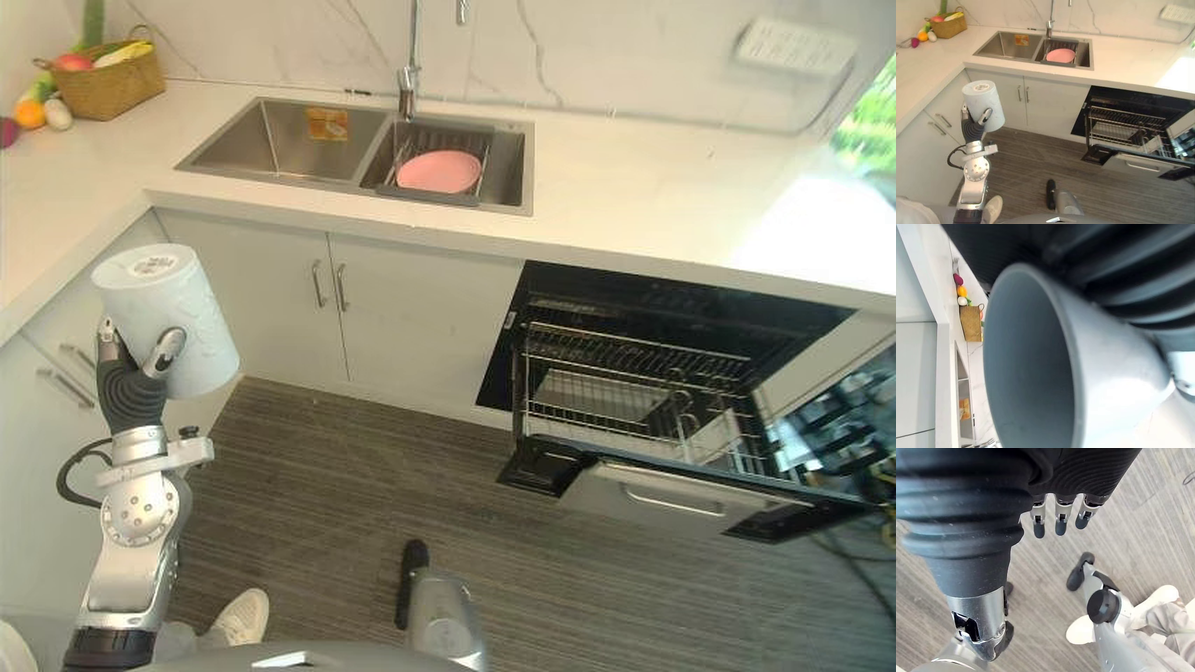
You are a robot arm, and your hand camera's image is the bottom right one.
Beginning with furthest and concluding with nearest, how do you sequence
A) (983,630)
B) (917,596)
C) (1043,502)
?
(917,596)
(1043,502)
(983,630)

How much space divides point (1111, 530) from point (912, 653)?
3.190 feet

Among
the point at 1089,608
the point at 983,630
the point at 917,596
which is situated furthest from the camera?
the point at 917,596

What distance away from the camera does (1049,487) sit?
0.087 metres

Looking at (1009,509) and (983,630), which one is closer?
(1009,509)

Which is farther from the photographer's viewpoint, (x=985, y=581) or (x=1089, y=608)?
(x=1089, y=608)

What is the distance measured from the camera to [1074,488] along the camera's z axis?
0.093 meters

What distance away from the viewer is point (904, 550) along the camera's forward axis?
0.500m

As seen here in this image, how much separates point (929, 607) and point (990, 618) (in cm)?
63.8

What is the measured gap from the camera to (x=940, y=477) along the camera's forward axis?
0.139 ft

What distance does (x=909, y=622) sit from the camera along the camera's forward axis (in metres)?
0.548

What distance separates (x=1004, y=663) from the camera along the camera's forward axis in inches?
24.94

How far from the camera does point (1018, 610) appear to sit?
0.599 m

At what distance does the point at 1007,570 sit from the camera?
76 mm

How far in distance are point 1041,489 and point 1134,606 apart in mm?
774

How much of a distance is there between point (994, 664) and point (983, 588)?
0.733 meters

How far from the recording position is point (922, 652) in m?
0.576

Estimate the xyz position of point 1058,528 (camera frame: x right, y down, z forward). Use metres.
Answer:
(0.024, -0.054, 0.205)

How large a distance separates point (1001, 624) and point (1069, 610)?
1.928 ft

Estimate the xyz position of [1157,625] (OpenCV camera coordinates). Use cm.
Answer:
(49.1, 25.3, 59.3)

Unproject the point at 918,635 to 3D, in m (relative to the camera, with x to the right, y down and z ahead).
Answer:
(-0.498, 0.281, 0.562)

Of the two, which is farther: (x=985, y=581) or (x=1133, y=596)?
(x=1133, y=596)

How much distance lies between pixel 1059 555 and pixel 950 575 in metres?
0.531
